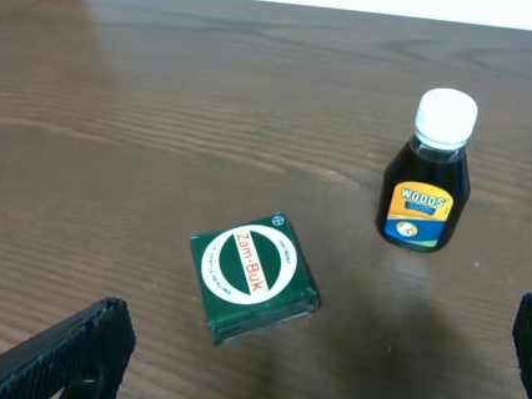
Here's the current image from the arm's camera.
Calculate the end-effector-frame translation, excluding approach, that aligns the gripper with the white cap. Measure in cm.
7.2 centimeters right / 1.0 centimeters up.
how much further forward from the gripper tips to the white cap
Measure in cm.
13.9 centimeters.
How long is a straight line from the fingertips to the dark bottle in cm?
15.9 centimeters.
